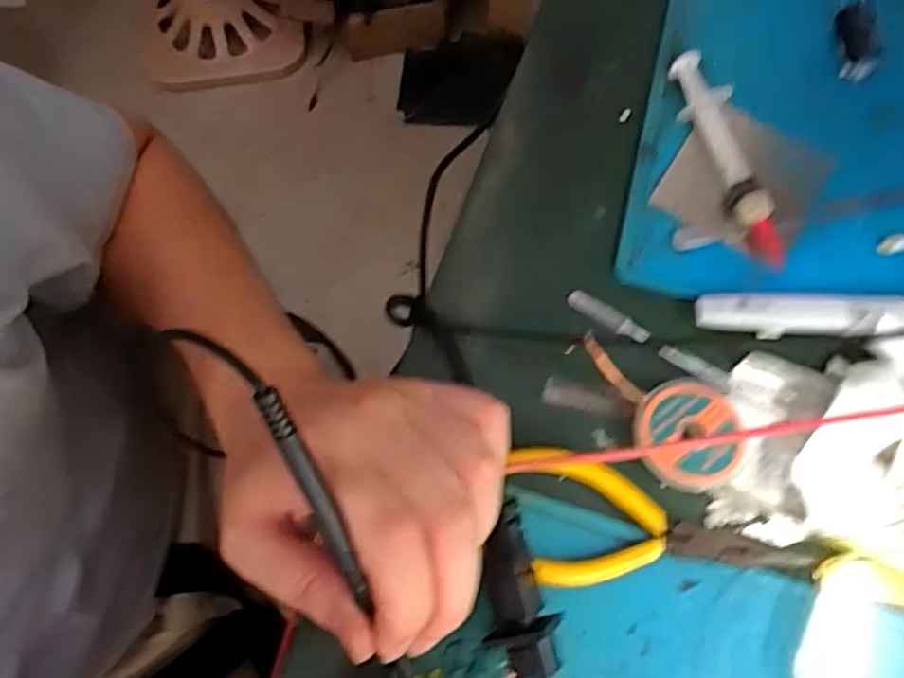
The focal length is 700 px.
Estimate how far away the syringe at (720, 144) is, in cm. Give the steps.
Edges: (690, 50), (770, 265)
Physical span: about 10.7 cm
Span in the image = sqrt((770 - 690)^2 + (265 - 50)^2) = 229 px
Distance = focal length * physical span / span in the image = 700 * 10.7 / 229 = 32.7 cm
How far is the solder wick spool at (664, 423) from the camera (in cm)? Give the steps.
Edges: (591, 335), (670, 486)
Physical span: about 7.1 cm
Span in the image = sqrt((670 - 591)^2 + (486 - 335)^2) = 170 px
Distance = focal length * physical span / span in the image = 700 * 7.1 / 170 = 29.2 cm
